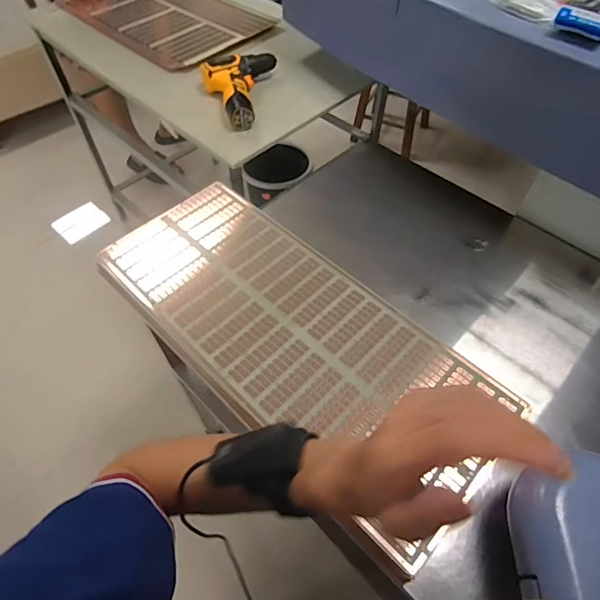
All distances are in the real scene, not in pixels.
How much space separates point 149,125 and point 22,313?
38.88 inches

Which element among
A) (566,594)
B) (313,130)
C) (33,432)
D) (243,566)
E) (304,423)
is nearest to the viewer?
(566,594)

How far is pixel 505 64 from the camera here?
79.9 centimetres

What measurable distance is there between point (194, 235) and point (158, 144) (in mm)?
1497

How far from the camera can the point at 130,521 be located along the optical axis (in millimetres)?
303

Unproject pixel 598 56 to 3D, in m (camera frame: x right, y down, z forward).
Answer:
(0.419, -0.342, 0.602)

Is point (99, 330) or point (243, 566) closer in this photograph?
point (243, 566)

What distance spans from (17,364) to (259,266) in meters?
1.912

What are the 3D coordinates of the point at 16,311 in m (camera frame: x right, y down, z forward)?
(-1.249, 0.052, 1.884)

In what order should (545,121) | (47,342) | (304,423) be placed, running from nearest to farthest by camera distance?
1. (304,423)
2. (545,121)
3. (47,342)

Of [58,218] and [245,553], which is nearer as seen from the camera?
[245,553]

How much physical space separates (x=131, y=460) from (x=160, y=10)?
1.141 meters

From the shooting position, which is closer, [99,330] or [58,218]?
[58,218]

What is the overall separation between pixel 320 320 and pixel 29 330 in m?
1.714

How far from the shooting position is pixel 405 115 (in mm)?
1761

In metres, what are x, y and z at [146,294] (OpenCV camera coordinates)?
(-0.230, -0.008, 0.640)

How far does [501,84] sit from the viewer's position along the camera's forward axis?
0.823m

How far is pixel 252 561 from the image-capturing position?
0.954 metres

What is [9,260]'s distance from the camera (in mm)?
1743

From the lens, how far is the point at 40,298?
6.092ft

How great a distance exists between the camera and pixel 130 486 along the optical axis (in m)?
0.333

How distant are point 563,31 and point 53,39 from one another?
116.4cm

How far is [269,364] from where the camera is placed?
57.8 centimetres
